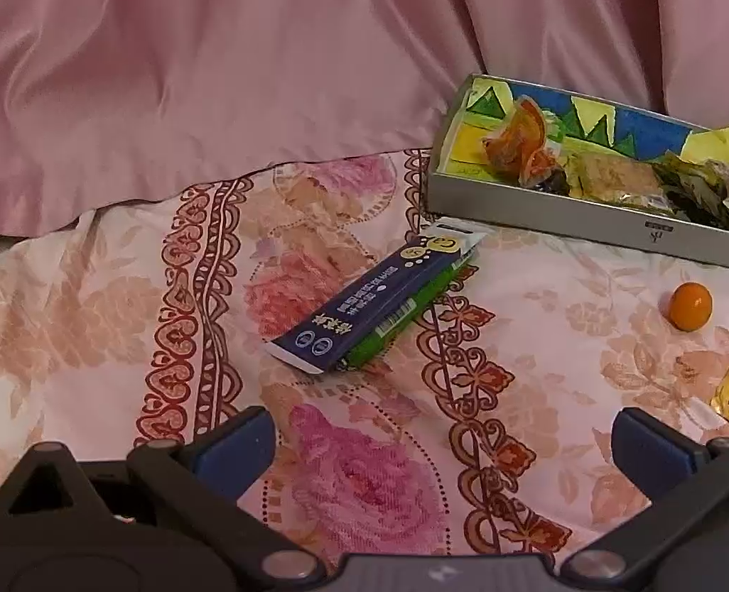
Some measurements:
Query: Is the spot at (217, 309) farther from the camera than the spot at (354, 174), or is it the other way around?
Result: spot at (354, 174)
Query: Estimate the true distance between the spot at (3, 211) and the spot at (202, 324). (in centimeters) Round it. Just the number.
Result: 22
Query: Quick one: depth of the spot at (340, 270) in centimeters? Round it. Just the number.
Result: 35
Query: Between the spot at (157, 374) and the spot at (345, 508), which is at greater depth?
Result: spot at (157, 374)
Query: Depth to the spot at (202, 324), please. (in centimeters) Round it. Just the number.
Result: 32
